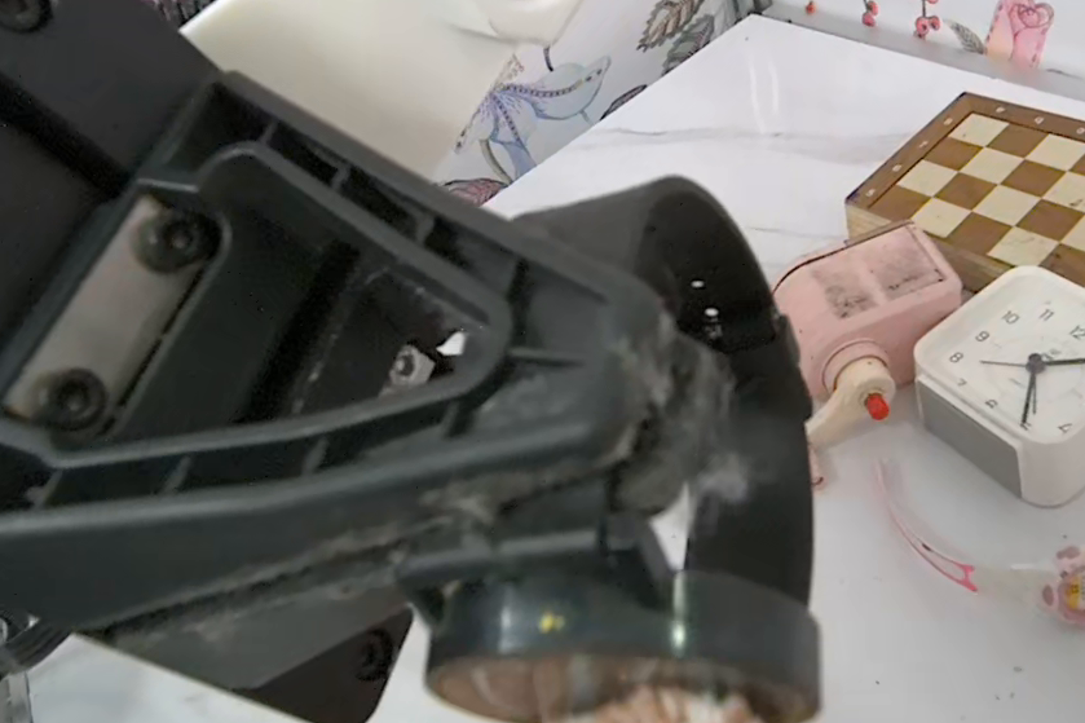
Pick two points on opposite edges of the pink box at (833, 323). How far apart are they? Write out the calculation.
Actual span: about 7.9 cm
Endpoints: (783, 275), (900, 387)
Span in pixels = sqrt((900 - 783)^2 + (387 - 275)^2) = 162 px
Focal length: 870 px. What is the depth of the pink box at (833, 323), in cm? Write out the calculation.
Depth = focal length * actual span / span in pixels = 870 * 7.9 / 162 = 42.4 cm
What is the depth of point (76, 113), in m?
0.096
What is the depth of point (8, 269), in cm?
9.7
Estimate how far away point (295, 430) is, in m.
0.083
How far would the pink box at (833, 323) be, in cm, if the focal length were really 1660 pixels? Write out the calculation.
Depth = focal length * actual span / span in pixels = 1660 * 7.9 / 162 = 81.0 cm
